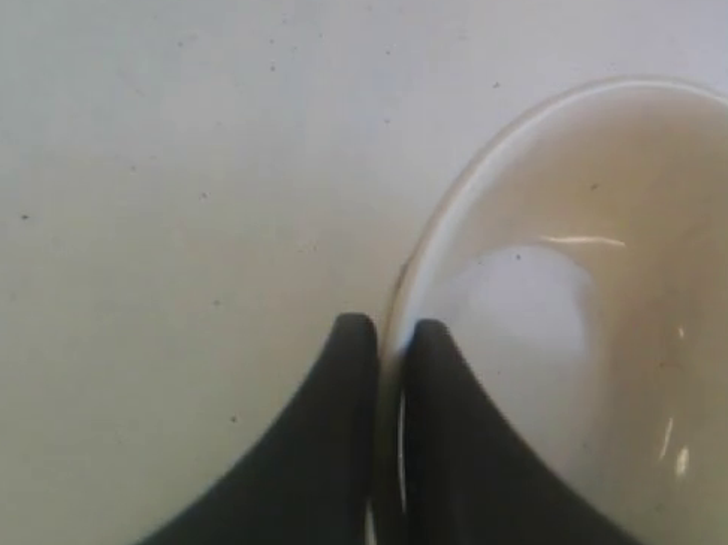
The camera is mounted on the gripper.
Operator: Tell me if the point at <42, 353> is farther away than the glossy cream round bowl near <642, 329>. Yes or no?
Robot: No.
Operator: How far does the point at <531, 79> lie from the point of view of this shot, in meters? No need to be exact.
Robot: Roughly 0.21 m.
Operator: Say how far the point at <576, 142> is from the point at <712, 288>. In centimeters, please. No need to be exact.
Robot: Roughly 6 cm.
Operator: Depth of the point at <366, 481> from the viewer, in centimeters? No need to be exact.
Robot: Roughly 11 cm.
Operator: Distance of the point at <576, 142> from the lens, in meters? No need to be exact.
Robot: Roughly 0.16 m.
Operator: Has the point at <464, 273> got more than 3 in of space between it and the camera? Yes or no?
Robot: Yes.
